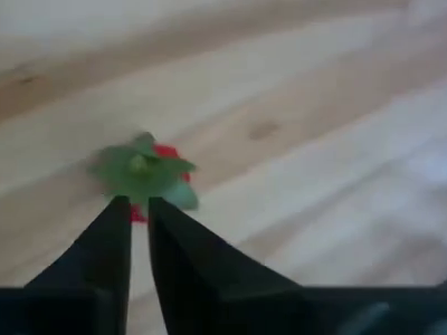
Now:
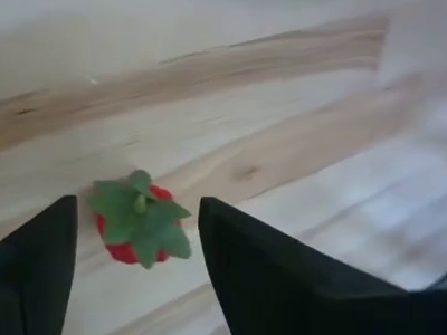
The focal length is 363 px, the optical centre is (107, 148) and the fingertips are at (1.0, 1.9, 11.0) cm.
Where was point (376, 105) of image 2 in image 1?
[408, 48]
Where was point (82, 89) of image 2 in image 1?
[80, 54]
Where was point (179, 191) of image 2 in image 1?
[191, 153]
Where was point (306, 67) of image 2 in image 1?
[321, 13]
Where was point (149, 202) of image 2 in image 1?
[150, 161]
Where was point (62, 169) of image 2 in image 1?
[70, 134]
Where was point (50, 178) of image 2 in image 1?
[61, 143]
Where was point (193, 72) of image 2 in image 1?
[194, 28]
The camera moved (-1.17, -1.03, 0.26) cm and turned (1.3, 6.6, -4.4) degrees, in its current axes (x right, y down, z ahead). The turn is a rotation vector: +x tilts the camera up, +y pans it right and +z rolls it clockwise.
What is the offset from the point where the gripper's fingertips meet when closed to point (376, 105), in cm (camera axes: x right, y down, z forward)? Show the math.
Match in image 1: (408, 48)
Lens distortion: small
Without the rotation = (408, 48) rotated by (-1.3, -6.6, 4.4) degrees = (348, 84)
Parallax in x = 348 - 376 = -28 px
Pixels from centre = 348 - 107 = 241 px
Depth = (focal length * move right - pixels from centre * move ahead) / parallax = (363 * (-1.17) - 241 * 0.26) / (-28) = (-424.71 - 62.66) / (-28) = -487.37 / (-28) = 17.4 cm
Right of the camera: about 13.1 cm
Down from the camera: about -2.1 cm
From the fingertips = (right, down, depth) - fingertips = (13.1, -2.1, 17.4) - (1.0, 1.9, 11.0) = (12.1, -4.0, 6.4) cm
If I closed now, would that point be between the fingertips? no
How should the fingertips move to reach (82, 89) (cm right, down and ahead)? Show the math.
Match in image 1: (80, 54)
Lens distortion: small
Without the rotation = (80, 54) rotated by (-1.3, -6.6, 4.4) degrees = (45, 58)
Parallax in x = 45 - 82 = -37 px
Pixels from centre = 45 - 107 = -62 px
Depth = (focal length * move right - pixels from centre * move ahead) / parallax = (363 * (-1.17) - (-62) * 0.26) / (-37) = (-424.71 - (-16.12)) / (-37) = -408.59 / (-37) = 11.0 cm
Right of the camera = (x - centre x) * depth / focal length = (82 - 107) * 11.0 / 363 = -0.8 cm
Down from the camera = (y - centre y) * depth / focal length = (89 - 148) * 11.0 / 363 = -1.8 cm
From the fingertips = (right, down, depth) - fingertips = (-0.8, -1.8, 11.0) - (1.0, 1.9, 11.0) = (-1.8, -3.7, 0.0) cm
If I closed now, would that point be between the fingertips? no
